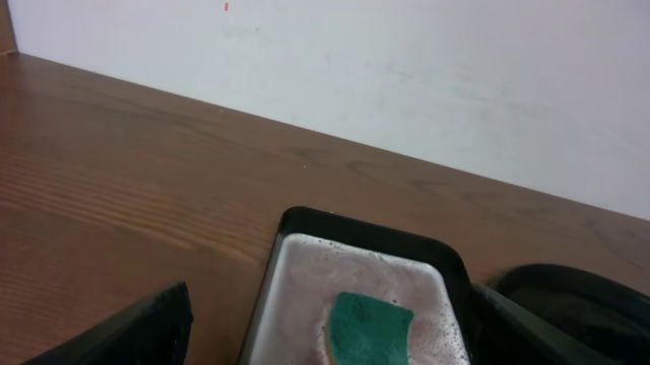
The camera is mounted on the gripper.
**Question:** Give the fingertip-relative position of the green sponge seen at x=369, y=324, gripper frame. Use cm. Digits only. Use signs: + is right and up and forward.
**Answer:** (+3.1, -13.1, +10.3)

